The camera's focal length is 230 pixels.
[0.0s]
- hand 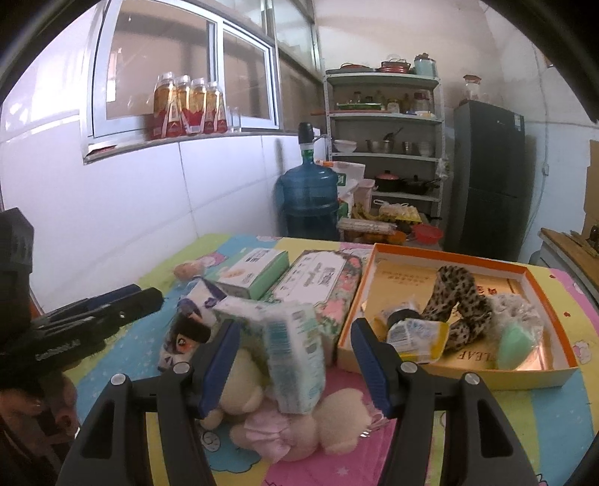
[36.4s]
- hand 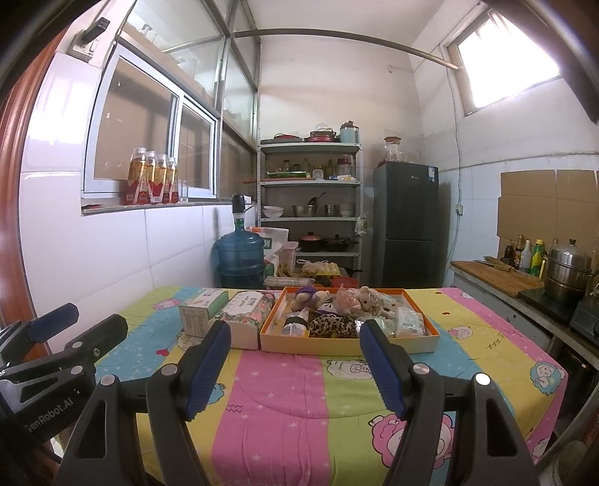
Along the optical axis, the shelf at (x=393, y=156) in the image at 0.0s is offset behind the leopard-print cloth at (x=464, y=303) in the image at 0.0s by 150cm.
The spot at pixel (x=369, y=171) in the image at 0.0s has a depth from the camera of 204cm.
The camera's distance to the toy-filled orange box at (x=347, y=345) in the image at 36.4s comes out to 34cm.
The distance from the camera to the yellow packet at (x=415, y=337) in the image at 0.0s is 16cm.
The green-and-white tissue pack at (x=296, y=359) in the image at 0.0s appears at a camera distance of 14cm.
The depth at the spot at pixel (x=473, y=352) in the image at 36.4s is 29cm.
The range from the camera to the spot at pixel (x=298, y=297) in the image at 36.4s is 44cm.
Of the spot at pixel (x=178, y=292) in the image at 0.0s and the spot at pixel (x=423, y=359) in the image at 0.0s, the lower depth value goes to the spot at pixel (x=423, y=359) in the image at 0.0s.
